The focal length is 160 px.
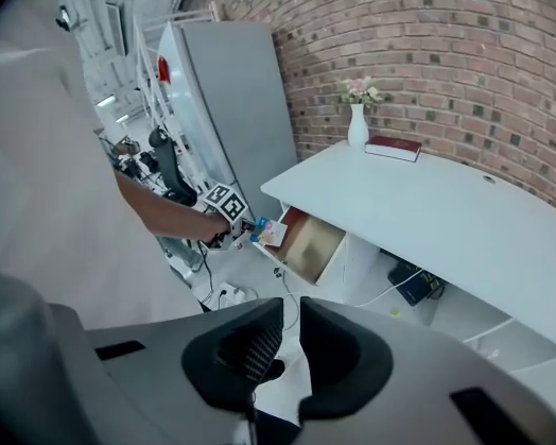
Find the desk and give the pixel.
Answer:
[446, 221]

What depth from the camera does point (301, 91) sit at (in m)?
0.859

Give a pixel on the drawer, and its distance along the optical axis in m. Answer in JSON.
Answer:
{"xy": [310, 247], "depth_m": 0.682}

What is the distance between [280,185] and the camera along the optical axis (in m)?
0.622

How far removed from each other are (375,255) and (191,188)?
1.870 m

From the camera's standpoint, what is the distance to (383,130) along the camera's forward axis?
656 mm

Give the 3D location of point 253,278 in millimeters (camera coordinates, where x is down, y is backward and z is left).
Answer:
(459, -1282, 205)

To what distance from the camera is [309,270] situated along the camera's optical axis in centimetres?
63.3

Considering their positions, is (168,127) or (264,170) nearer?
(264,170)

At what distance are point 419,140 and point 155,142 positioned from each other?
2127 millimetres

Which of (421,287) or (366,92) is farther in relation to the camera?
(421,287)

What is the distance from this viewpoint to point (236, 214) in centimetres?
39.3

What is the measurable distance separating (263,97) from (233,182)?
55.1cm

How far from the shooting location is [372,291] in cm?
94.4

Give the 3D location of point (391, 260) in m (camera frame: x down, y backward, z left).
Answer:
(0.297, -1.043, -0.844)

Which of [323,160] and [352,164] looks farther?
[323,160]

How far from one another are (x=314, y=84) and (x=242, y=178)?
2.408 feet

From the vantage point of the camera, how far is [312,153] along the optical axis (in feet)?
3.711

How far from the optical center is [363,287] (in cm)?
98.8
